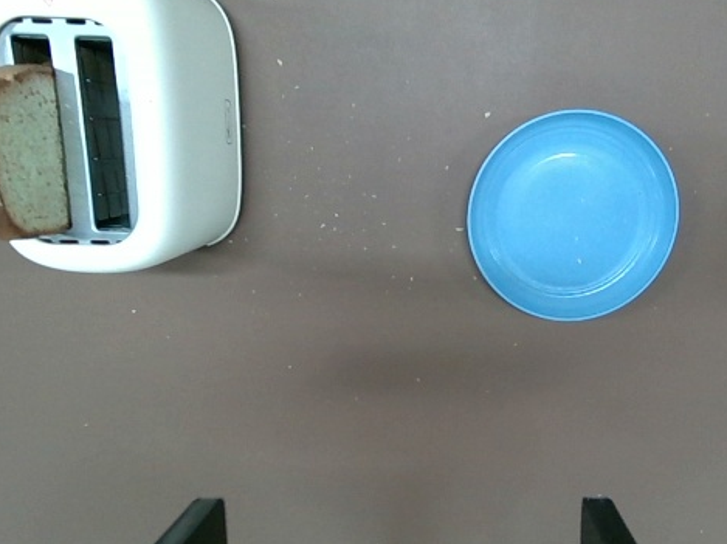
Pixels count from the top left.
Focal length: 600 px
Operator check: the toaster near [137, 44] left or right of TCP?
left
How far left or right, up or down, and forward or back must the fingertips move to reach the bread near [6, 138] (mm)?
252 to the left, 132 up, 204 forward
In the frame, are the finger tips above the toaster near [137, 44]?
no
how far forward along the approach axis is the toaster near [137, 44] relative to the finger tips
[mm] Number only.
247
